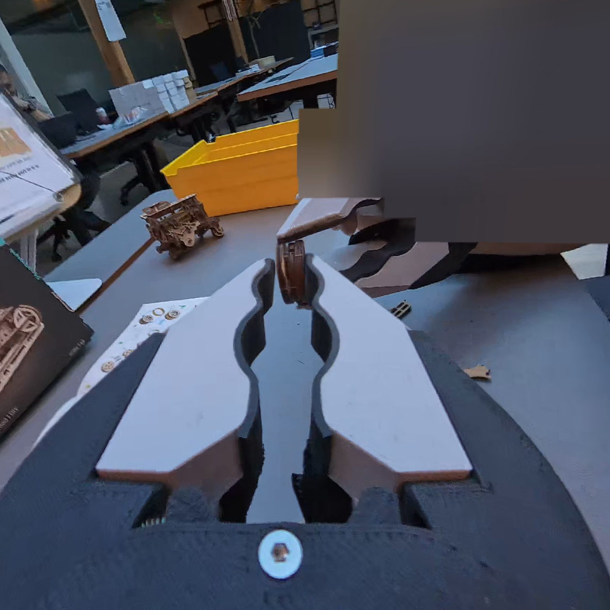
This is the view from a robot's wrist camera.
Quick check: how far is point [335, 219] from point [143, 481] in m? about 0.118 meters
Less than 0.1 meters between the lens and point [89, 429]? Write 1 for yes and 0 for no. 1
How long would a straight line from point [36, 148] to point [246, 517] be in m? about 0.536 meters
Checking: how far is point [150, 253] from point [89, 429] in m? about 0.607 meters
Please report the distance between the lens and point [36, 148]. In m, please. about 0.486 meters
distance camera point [335, 219]
In m, please. about 0.153 meters
